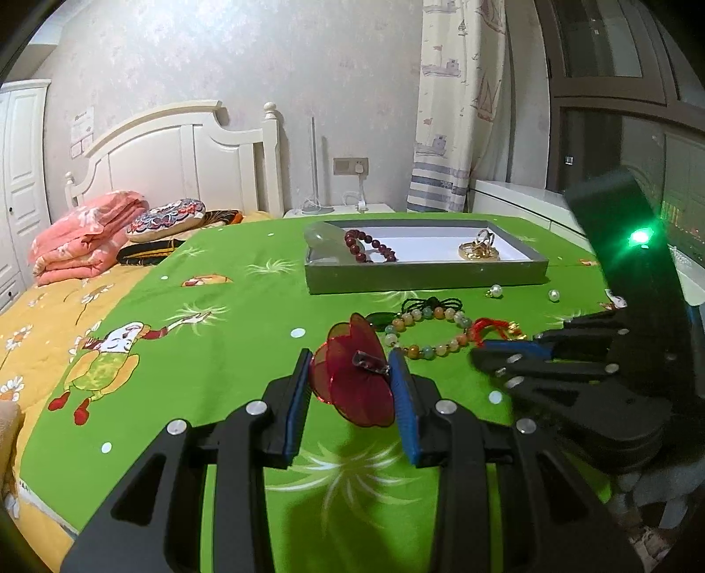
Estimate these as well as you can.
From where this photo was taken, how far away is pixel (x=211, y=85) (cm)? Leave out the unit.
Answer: 94.9
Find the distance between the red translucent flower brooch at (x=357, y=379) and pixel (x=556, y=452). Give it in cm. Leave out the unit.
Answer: 7.3
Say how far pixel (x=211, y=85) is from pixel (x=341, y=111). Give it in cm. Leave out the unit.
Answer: 70.5
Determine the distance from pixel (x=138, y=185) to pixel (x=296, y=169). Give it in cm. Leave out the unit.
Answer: 92.3
